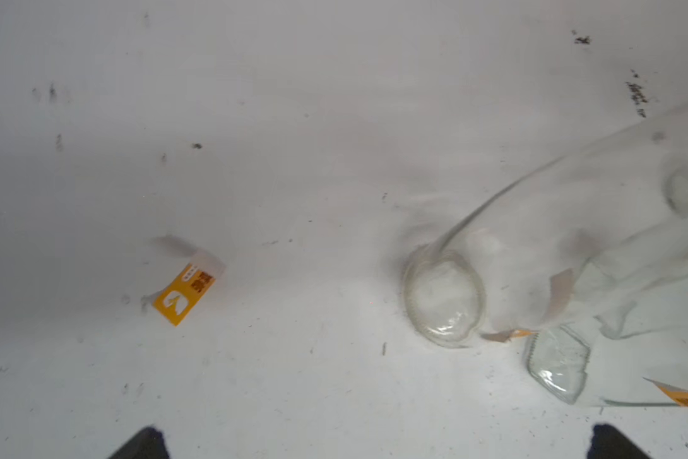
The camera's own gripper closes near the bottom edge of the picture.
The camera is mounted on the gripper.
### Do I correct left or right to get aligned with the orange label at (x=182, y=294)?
left

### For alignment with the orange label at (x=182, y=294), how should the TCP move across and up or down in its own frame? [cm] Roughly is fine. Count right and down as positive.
-12, 8

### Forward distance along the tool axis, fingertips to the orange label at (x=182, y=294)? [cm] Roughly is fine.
16

